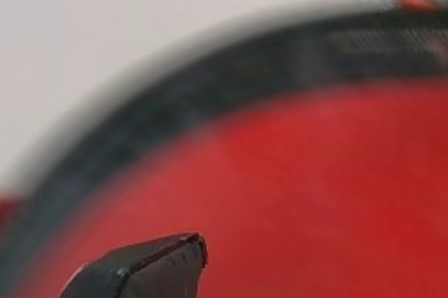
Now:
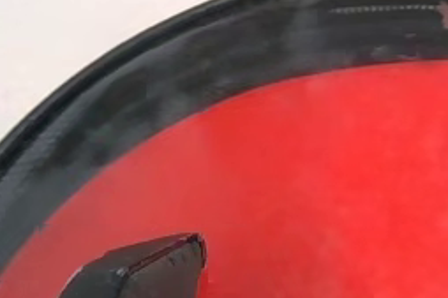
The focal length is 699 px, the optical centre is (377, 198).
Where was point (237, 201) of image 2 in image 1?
[253, 201]
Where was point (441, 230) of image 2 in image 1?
[426, 226]
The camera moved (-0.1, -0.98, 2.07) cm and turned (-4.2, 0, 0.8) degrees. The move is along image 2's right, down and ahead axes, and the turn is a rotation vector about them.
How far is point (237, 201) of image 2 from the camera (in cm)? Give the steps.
Same point in image 1: (253, 201)
Lens distortion: small
Without the rotation = (253, 201) rotated by (4.2, 0, -0.8) degrees = (252, 151)
Shift in y = 151 - 201 = -50 px
Pixels from centre = 151 - 198 = -47 px
Depth = (focal length * move down - pixels from centre * move ahead) / shift = (699 * (-0.98) - (-47) * 2.07) / (-50) = (-685.02 - (-97.29)) / (-50) = -587.73 / (-50) = 11.8 cm
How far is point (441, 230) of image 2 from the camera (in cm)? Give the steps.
Same point in image 1: (426, 226)
Lens distortion: small
Without the rotation = (426, 226) rotated by (4.2, 0, -0.8) degrees = (426, 174)
Shift in y = 174 - 230 = -56 px
Pixels from centre = 174 - 198 = -24 px
Depth = (focal length * move down - pixels from centre * move ahead) / shift = (699 * (-0.98) - (-24) * 2.07) / (-56) = (-685.02 - (-49.68)) / (-56) = -635.34 / (-56) = 11.3 cm
